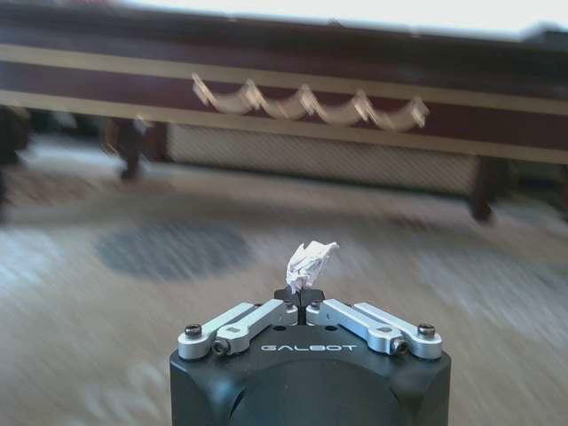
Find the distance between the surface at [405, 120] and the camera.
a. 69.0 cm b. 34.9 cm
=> a
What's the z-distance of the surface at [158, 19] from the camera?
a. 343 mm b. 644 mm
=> b
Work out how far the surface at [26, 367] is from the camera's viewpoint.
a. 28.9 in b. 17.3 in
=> b
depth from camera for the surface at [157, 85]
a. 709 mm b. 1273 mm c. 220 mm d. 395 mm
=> a
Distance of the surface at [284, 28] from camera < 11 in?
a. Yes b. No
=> b
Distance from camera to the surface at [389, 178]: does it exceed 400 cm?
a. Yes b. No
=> b
